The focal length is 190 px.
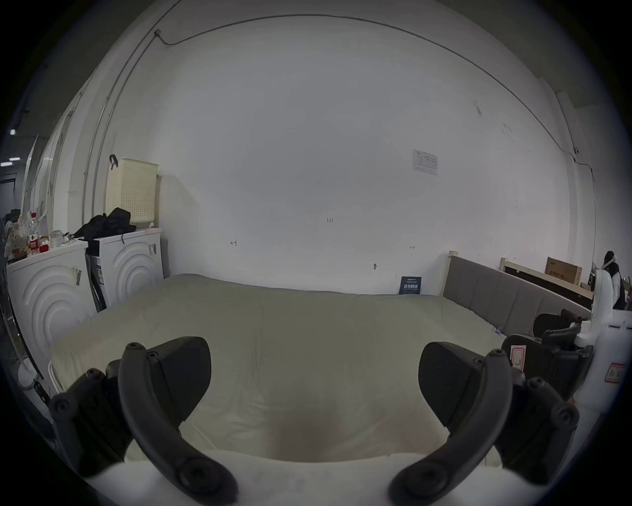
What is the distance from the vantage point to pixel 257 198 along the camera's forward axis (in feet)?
3.735

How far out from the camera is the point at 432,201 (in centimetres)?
115.7

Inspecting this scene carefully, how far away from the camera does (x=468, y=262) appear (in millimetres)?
949

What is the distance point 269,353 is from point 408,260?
109.5 cm

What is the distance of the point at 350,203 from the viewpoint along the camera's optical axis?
1156 mm

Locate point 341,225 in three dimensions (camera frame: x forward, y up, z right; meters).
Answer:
(1.181, 0.180, 0.160)

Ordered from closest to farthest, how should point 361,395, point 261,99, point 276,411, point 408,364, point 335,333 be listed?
point 276,411
point 361,395
point 408,364
point 335,333
point 261,99

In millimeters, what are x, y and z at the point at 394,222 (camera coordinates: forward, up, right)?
(1182, 210, 527)

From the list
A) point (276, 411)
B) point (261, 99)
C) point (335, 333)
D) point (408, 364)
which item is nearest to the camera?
point (276, 411)

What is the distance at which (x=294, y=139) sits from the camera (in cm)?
107.0

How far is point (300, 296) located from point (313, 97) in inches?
52.87

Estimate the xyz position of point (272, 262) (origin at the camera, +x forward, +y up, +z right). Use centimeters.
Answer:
(121.1, -5.4, -29.0)

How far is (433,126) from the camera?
104.8 centimetres

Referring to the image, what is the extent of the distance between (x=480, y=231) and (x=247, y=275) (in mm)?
1926

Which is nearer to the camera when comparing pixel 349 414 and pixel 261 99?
pixel 349 414

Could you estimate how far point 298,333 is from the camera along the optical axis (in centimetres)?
69.8

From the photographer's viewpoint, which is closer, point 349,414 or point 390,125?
point 349,414

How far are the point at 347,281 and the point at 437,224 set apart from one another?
0.802m

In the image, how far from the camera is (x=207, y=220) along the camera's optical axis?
1.158 metres

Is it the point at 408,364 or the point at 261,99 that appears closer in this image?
the point at 408,364

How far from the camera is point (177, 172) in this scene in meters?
1.085

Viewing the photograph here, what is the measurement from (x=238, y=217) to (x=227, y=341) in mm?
829

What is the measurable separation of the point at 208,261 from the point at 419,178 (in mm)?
1623
